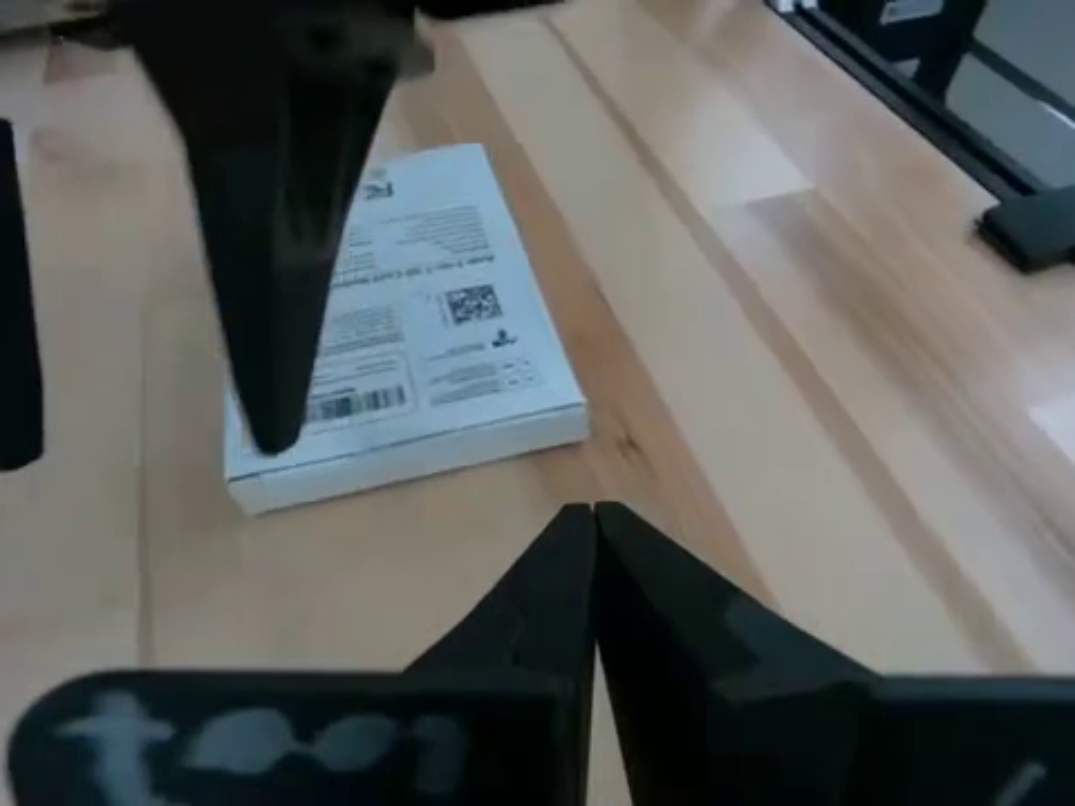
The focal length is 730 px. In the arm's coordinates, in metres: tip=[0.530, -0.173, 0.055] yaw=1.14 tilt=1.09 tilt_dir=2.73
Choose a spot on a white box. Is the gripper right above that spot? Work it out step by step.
White box: pixel (446, 392)
Where the gripper would land: (592, 674)
Gap right in the picture ≈ -0.032 m
Gap up in the picture ≈ 0.063 m
Picture right, in the arm's axes = (cos(yaw), sin(yaw)) = (cos(1.14), sin(1.14)) = (0.418, 0.909)
Picture up, in the arm's axes = (-sin(yaw), cos(yaw)) = (-0.909, 0.418)
Move = gap right * picture right + gap up * picture up = -0.032 * (0.418, 0.909) + 0.063 * (-0.909, 0.418) = (-0.071, -0.003) m
Target = tip + move = (0.530, -0.173) + (-0.071, -0.003) = (0.459, -0.176) m
Length of the move = sqrt((-0.071)^2 + (-0.003)^2) = 0.071 m
Lined up (within 0.02 m)? 0.071 >= 0.02, so no
